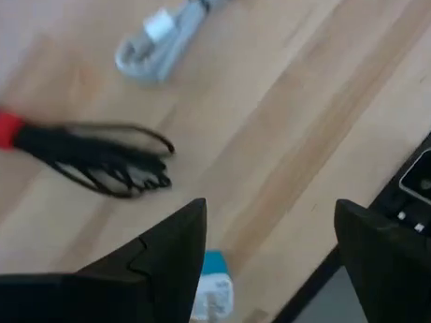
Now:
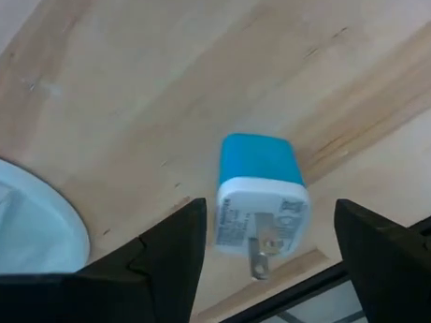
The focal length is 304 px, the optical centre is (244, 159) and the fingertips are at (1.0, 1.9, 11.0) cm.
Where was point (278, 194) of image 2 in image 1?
[213, 281]
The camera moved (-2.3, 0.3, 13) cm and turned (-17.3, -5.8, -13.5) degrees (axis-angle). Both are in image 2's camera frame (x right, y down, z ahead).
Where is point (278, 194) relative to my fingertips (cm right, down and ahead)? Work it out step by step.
Match in image 1: (213, 281)
Lens distortion: small
With the camera's turn undone = (213, 281) rotated by (17.3, 5.8, 13.5) degrees = (230, 177)
Disparity in x = 230 − 278 = -48 px
Pixels from centre = 230 − 244 = -14 px
Depth = (focal length × move right − pixels from centre × move ahead) ÷ disparity = (304 × (-2.3) − (-14) × 13) ÷ (-48) = (-699.2 − (-182)) ÷ (-48) = -517.2 ÷ (-48) = 10.8 cm
Right of the camera = (x − centre x) × depth ÷ focal length = (278 − 244) × 10.8 ÷ 304 = 1.2 cm
Down from the camera = (y − centre y) × depth ÷ focal length = (194 − 159) × 10.8 ÷ 304 = 1.2 cm
Offset = (right, down, depth) − fingertips = (1.2, 1.2, 10.8) − (1.0, 1.9, 11.0) = (0.2, -0.7, -0.2) cm
If I closed now, would that point be between the fingertips? yes
